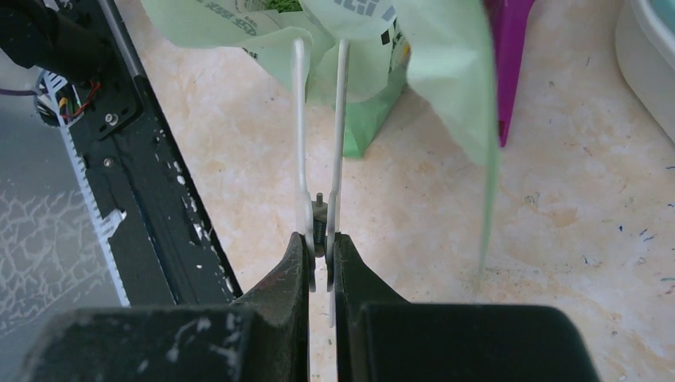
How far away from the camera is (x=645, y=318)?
24.3 cm

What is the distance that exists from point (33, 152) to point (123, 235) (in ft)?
0.62

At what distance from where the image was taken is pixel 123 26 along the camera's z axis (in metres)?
0.42

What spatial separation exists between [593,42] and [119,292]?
506 millimetres

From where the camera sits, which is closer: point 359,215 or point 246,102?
point 359,215

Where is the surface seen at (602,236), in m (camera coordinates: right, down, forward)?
(0.199, 0.033, 0.256)

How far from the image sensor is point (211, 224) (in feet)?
1.16

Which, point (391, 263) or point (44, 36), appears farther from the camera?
point (44, 36)

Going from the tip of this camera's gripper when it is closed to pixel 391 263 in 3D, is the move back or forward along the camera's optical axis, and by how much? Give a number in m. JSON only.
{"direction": "forward", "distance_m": 0.149}

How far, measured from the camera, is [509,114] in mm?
263

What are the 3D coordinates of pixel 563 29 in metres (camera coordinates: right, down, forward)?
(0.185, -0.134, 0.279)

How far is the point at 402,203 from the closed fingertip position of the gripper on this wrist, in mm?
164

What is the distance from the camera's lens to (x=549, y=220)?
0.875 ft

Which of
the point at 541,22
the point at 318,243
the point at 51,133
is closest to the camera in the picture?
the point at 318,243

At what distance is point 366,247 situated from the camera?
1.002 feet

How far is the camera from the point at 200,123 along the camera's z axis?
0.37m

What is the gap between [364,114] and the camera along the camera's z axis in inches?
11.50

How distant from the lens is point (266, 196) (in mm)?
339

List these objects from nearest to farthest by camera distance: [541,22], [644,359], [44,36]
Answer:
[644,359]
[541,22]
[44,36]

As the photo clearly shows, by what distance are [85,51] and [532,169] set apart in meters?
0.47

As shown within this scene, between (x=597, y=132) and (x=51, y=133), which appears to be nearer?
(x=597, y=132)

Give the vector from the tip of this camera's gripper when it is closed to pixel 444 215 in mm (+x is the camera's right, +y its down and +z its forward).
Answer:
(94, -2, 141)

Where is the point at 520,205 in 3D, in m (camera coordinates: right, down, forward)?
(0.146, 0.010, 0.274)

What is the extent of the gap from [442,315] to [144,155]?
424 mm

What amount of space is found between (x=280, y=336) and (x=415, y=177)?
26.7 cm

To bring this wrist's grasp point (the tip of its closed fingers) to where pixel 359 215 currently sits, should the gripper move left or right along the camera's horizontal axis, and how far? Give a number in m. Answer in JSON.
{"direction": "right", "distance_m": 0.023}
